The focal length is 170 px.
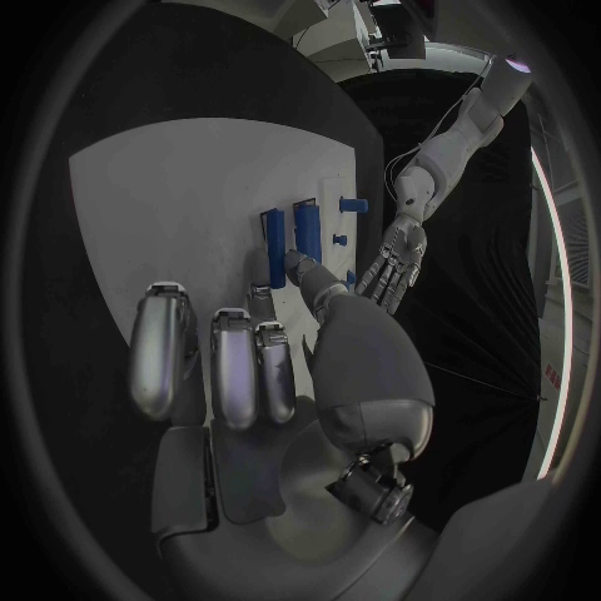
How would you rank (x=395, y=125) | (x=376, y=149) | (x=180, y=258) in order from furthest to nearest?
(x=395, y=125), (x=376, y=149), (x=180, y=258)

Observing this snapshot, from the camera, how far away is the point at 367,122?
34.4 centimetres

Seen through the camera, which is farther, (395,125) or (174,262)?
(395,125)

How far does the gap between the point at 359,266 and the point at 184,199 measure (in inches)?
15.82

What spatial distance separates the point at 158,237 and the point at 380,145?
682 millimetres

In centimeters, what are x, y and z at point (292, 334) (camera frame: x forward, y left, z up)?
(21.3, 0.5, -3.6)

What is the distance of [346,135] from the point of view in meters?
0.26

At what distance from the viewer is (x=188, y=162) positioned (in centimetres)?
8.7

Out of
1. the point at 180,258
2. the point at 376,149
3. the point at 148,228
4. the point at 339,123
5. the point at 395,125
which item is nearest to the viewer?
the point at 148,228

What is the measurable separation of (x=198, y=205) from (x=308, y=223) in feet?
0.33

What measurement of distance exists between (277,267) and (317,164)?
14.0cm

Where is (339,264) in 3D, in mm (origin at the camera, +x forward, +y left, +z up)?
(300, -80, 51)

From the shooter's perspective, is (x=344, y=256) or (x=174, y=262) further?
(x=344, y=256)

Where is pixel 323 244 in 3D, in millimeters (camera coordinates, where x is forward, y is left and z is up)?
(239, -40, 64)

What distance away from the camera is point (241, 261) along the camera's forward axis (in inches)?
5.50

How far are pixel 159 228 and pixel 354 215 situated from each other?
339 millimetres

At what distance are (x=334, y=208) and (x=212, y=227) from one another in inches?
7.72

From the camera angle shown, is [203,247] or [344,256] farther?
[344,256]

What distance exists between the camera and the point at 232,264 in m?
0.13

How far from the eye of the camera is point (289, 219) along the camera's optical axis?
0.583 feet

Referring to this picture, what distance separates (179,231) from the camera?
0.308ft

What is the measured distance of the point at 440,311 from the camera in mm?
710

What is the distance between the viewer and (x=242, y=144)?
0.12 m
